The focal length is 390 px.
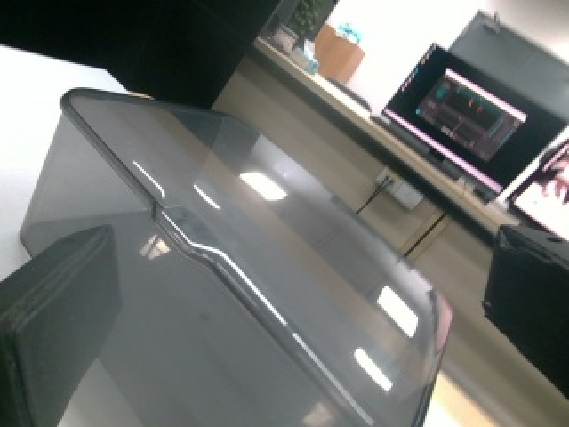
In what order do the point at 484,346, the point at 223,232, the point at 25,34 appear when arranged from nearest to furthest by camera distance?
1. the point at 223,232
2. the point at 25,34
3. the point at 484,346

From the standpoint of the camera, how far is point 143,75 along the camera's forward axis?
144.3 cm

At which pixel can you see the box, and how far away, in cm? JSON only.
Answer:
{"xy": [232, 267], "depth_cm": 15.7}

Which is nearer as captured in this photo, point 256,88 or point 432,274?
point 432,274

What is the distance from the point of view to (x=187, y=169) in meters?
0.203

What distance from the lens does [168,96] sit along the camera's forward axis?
1.408 m

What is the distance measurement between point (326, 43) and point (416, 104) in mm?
2337

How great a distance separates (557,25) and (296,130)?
3.017 m

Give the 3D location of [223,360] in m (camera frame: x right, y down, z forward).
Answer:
(-0.026, 0.061, 0.160)

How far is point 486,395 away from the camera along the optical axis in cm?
139.3

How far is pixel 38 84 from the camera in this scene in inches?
15.67

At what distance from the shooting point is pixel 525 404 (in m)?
1.335

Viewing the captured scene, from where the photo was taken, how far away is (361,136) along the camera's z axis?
43.23 inches

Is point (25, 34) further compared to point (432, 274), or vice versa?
point (432, 274)

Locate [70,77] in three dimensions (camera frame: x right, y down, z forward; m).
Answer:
(-0.260, -0.165, 0.455)

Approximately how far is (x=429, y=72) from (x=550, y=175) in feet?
2.032

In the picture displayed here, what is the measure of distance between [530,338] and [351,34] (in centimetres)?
422.2

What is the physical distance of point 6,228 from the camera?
9.17 inches
